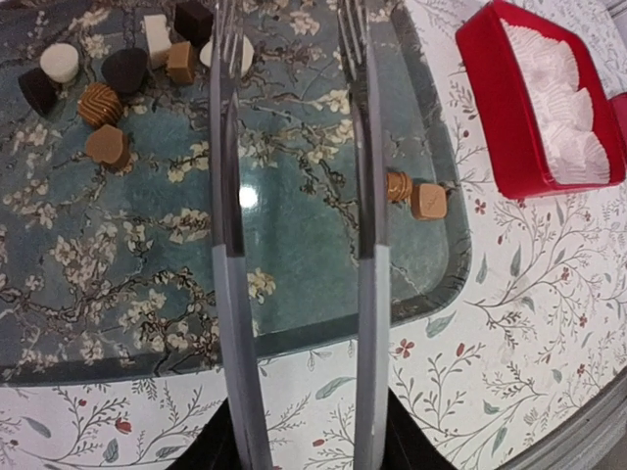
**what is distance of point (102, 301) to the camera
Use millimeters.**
176mm

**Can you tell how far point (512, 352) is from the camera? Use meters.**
0.255m

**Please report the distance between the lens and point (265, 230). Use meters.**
0.205m

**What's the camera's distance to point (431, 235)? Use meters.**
0.236m

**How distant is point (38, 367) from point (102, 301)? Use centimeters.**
7.2cm

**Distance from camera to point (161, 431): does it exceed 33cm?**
no

